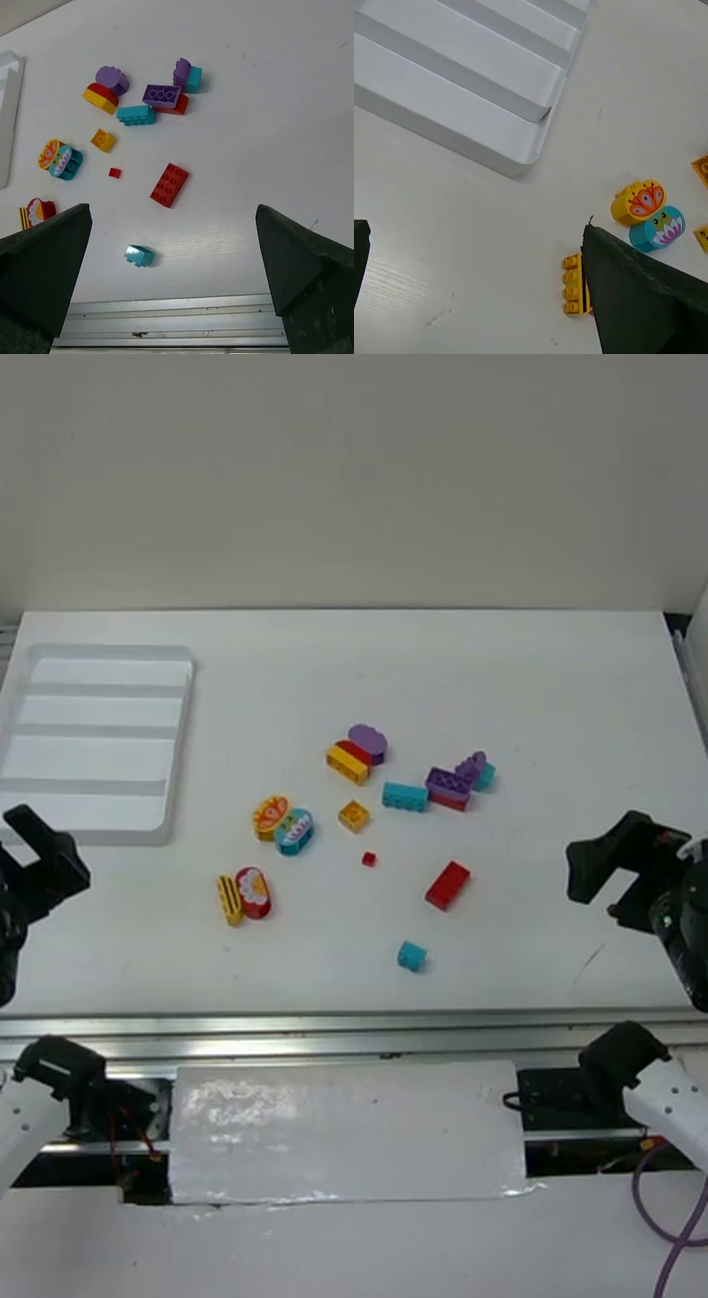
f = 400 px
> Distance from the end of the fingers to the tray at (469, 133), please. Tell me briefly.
About 320 millimeters from the tray at (469, 133).
